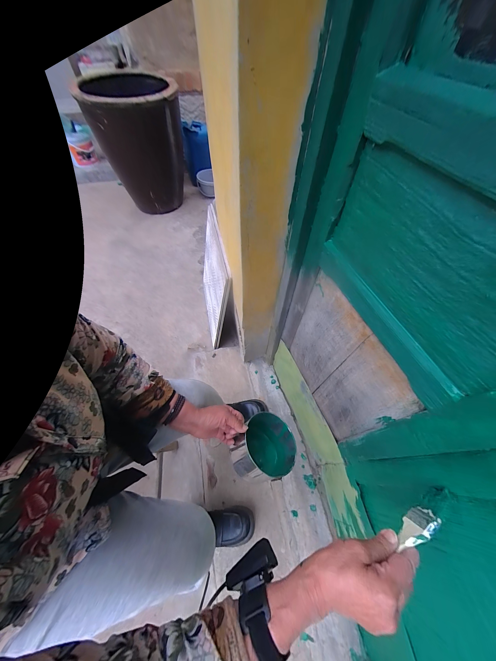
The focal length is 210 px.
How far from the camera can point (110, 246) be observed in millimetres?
1451

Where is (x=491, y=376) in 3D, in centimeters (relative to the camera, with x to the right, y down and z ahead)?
(23.8, 4.5, 20.9)

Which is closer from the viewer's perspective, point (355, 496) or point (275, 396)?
point (355, 496)

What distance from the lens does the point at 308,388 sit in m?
0.657

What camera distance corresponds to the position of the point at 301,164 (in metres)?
0.351

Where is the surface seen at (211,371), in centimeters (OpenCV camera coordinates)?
(-17.2, 19.5, 101.4)

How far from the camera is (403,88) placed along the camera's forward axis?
209 mm

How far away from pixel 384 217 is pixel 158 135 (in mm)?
1416

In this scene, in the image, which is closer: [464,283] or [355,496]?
[464,283]

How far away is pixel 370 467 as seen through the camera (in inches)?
18.15

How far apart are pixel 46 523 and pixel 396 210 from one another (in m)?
0.491

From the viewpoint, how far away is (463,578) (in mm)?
287

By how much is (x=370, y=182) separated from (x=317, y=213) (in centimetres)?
11.7

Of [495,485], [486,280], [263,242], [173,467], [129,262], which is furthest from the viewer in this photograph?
[129,262]

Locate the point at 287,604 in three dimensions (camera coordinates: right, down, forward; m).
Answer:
(0.044, 0.307, 0.239)

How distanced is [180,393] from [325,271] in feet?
1.279

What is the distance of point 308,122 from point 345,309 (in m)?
0.292

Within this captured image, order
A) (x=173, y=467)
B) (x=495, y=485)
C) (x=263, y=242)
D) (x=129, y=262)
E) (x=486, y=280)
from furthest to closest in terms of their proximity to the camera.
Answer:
(x=129, y=262), (x=173, y=467), (x=263, y=242), (x=495, y=485), (x=486, y=280)

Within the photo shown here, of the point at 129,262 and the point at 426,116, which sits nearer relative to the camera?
the point at 426,116

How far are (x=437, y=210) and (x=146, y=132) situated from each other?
4.762 feet

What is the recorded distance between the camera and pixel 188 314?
47.51 inches

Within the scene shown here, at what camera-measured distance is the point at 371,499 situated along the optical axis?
1.568 ft

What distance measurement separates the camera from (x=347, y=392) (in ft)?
1.520
